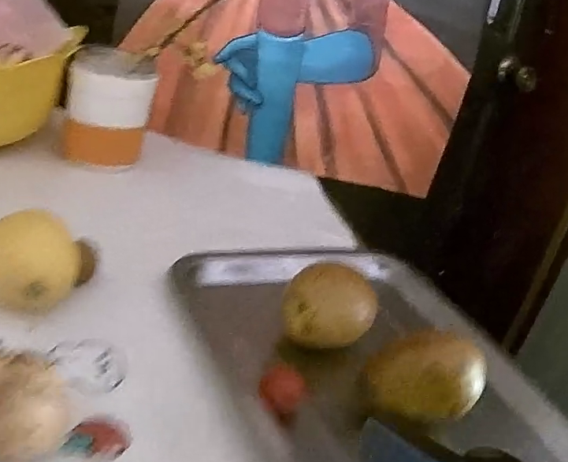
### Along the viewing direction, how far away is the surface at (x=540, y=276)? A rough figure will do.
roughly 0.92 meters

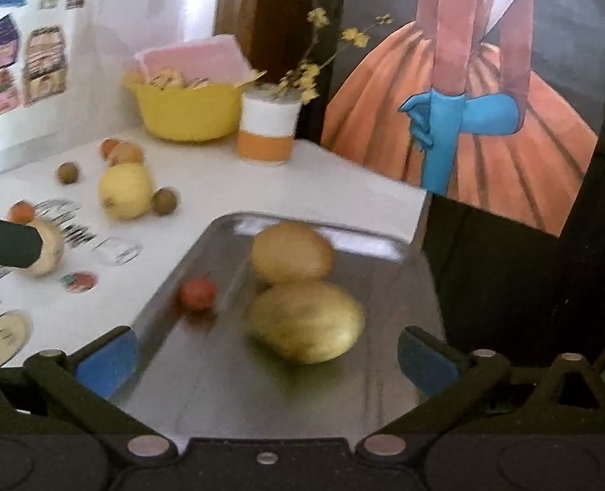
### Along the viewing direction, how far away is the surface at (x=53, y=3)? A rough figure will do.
roughly 0.37 meters

